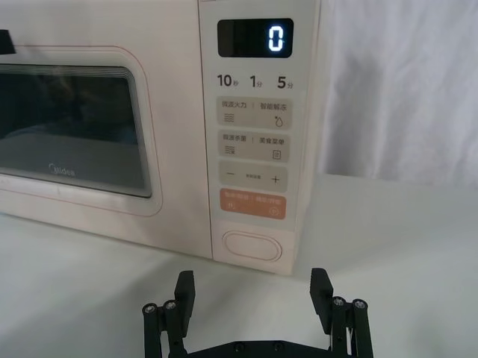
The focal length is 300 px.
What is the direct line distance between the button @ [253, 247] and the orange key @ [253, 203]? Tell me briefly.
Straight-line distance, the button @ [253, 247] to the orange key @ [253, 203]: 0.047 m.

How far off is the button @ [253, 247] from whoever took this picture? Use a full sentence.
The distance between the camera and the button @ [253, 247] comes out to 0.275 m.

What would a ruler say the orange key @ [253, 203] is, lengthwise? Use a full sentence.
The maximum extent of the orange key @ [253, 203] is roughly 0.057 m.

